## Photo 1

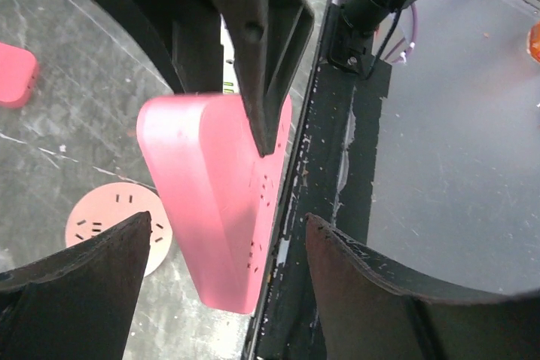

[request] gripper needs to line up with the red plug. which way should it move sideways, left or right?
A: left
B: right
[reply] A: left
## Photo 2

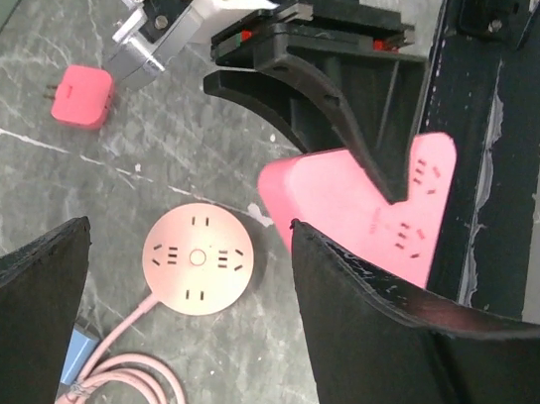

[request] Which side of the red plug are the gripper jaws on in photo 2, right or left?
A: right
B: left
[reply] A: right
